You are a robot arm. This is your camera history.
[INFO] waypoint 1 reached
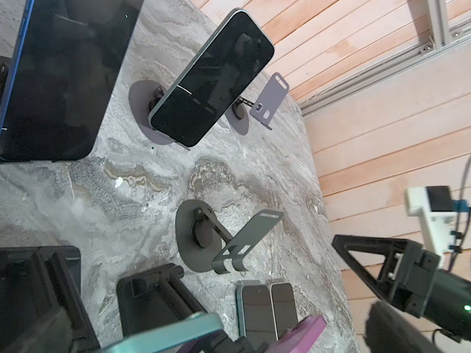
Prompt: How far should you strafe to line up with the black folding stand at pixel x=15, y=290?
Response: Left: 133 millimetres.

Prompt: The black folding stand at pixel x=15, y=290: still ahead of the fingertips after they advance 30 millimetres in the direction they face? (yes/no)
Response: Yes.

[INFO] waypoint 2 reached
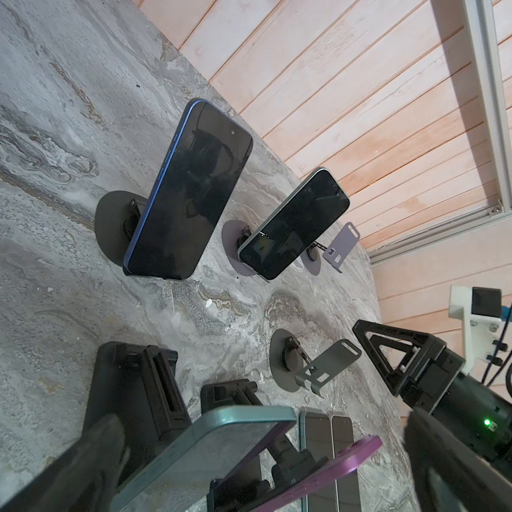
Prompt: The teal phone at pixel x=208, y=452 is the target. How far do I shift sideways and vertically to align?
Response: Left: 29 millimetres; down: 58 millimetres.

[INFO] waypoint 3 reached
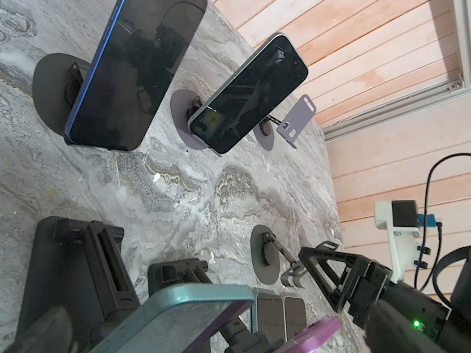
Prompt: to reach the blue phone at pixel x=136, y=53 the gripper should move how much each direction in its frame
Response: Left: 62 millimetres; up: 44 millimetres; forward: 170 millimetres.

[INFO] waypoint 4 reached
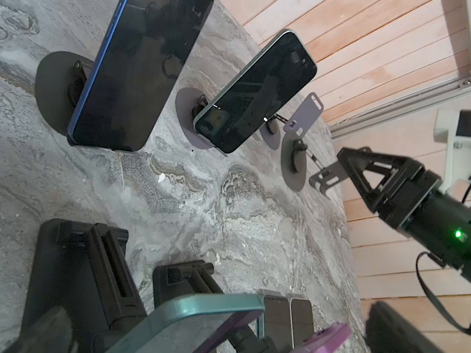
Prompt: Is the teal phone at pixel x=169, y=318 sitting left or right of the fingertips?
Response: Left.

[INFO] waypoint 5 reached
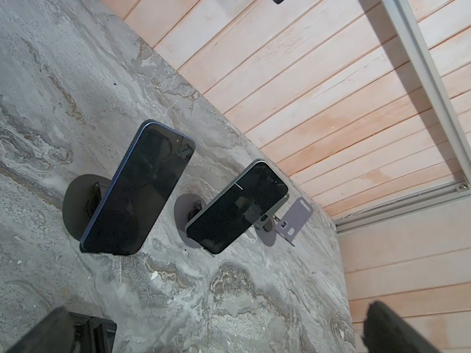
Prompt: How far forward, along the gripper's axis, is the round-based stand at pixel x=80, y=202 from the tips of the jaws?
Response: 223 millimetres.

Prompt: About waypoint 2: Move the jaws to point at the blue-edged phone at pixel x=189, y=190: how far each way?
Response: Left: 61 millimetres; up: 30 millimetres.

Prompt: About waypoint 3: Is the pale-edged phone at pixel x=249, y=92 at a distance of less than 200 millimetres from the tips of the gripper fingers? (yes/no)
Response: No.

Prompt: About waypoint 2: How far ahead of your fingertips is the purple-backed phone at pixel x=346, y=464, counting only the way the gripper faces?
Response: 53 millimetres.

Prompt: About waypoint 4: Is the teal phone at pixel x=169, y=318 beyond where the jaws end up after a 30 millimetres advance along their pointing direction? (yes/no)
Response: No.

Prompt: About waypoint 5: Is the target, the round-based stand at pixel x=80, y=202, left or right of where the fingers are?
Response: Left.

